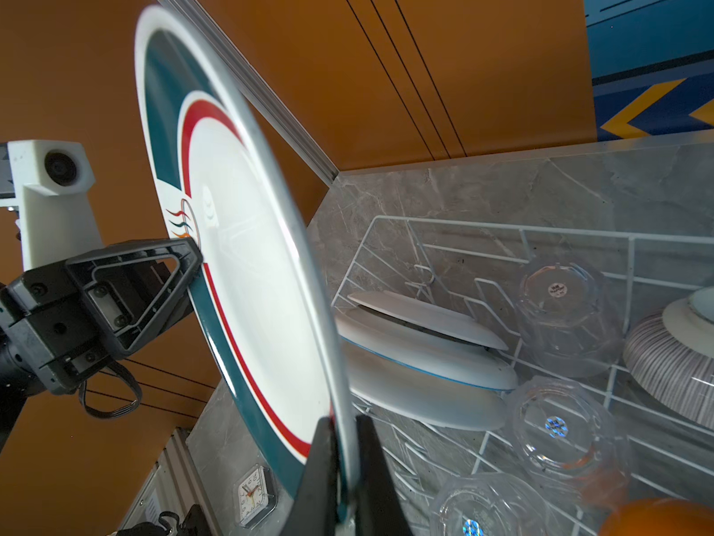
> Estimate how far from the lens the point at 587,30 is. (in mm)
It's 348 millimeters away.
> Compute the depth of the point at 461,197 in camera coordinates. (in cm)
Somewhere near 52.7 centimeters.
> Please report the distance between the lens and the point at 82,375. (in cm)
18.2 centimeters from the camera.
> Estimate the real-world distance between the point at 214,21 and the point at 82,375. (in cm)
Around 69.8 centimeters, point to point.
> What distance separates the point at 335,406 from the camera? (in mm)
It's about 67 millimeters away.
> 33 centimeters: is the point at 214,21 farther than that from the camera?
yep
